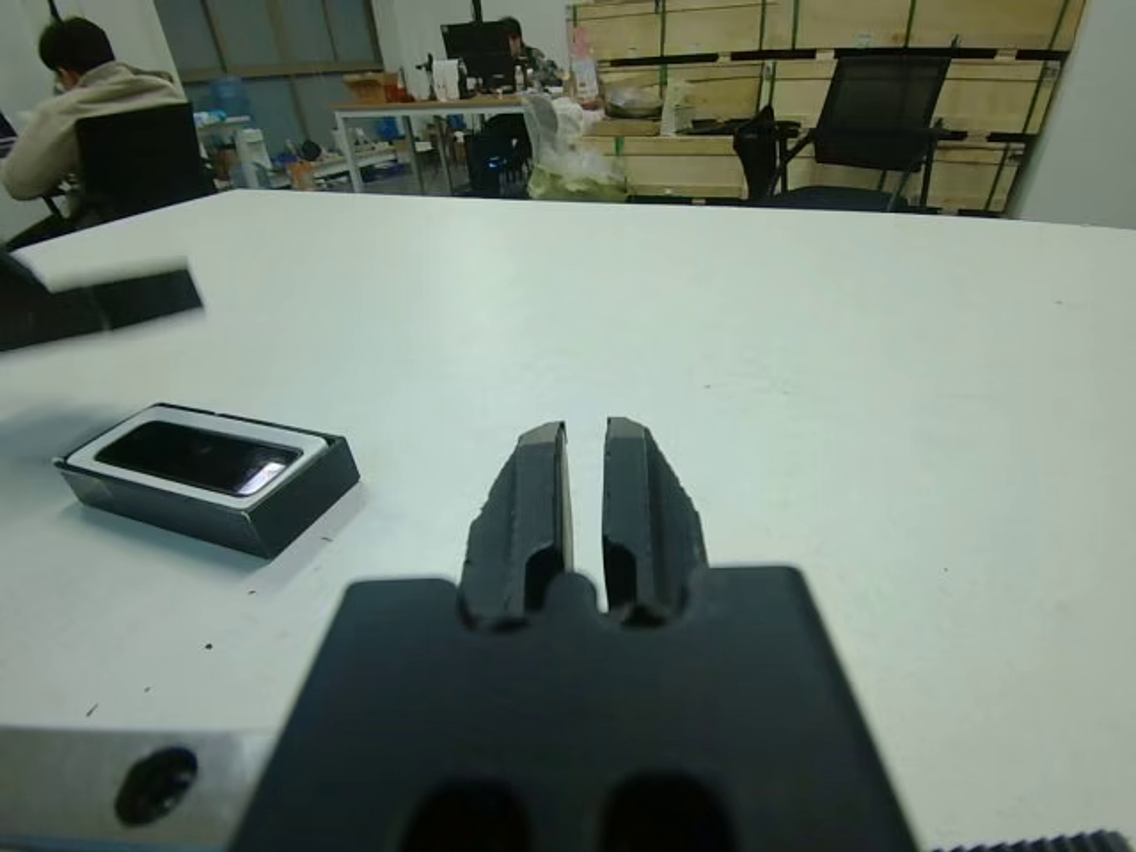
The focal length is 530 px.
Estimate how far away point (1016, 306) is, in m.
0.33
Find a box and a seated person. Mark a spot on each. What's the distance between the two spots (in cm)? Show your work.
Box: pixel (267, 517), depth ≈ 18.1 cm
Seated person: pixel (91, 91), depth ≈ 160.4 cm
Gap in the image plane ≈ 189.5 cm
Depth gap = 160.4 - 18.1 = 142.3 cm
Straight-line distance = √(gap in the image plane² + depth gap²) = √(189.5² + 142.3²) = 237.0 cm
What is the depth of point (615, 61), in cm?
275.2
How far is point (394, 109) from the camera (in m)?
3.32
